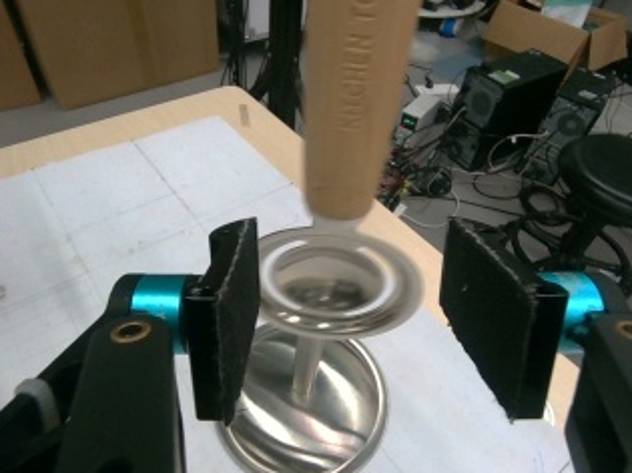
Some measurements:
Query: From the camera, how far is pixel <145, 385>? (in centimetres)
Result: 6 centimetres.
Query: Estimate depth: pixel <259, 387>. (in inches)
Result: 14 inches.
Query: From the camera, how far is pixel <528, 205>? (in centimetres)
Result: 156 centimetres.
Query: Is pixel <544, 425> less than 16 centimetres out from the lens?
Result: No.
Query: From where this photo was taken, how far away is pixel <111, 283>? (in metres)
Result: 0.43 metres.
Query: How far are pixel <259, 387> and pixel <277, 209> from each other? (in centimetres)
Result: 23 centimetres.
